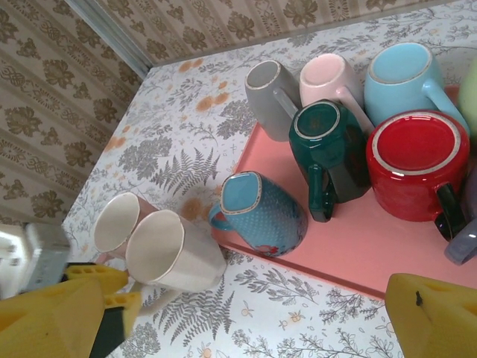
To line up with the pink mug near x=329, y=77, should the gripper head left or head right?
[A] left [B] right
[B] right
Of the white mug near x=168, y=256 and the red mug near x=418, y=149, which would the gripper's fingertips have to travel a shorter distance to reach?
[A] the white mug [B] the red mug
[B] the red mug
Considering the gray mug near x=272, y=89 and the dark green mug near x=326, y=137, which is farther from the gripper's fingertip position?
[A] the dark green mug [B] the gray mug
[B] the gray mug
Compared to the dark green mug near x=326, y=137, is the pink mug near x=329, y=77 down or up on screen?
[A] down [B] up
[B] up
